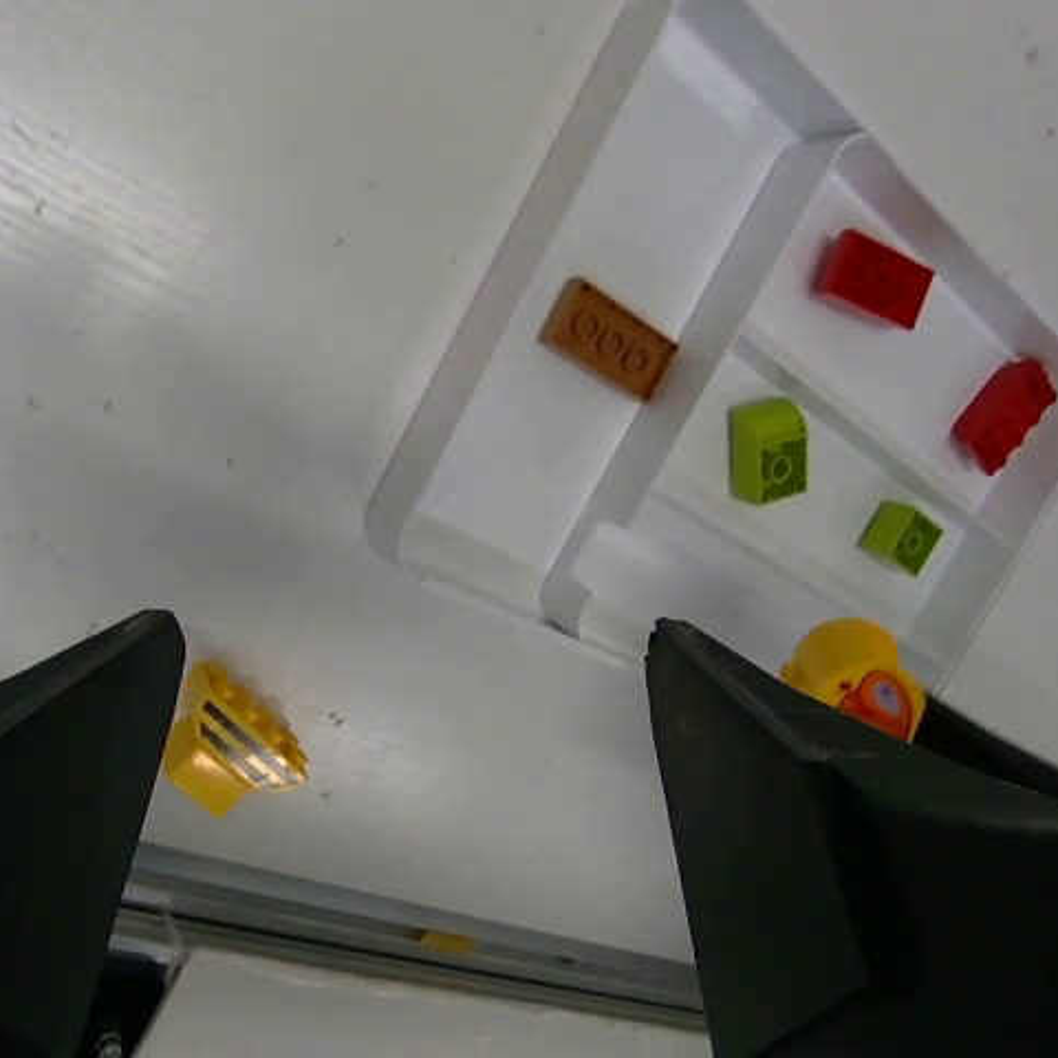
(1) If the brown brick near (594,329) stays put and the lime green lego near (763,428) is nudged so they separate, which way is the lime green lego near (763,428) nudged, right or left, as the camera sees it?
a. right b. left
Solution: a
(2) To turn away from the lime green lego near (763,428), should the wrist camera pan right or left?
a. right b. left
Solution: b
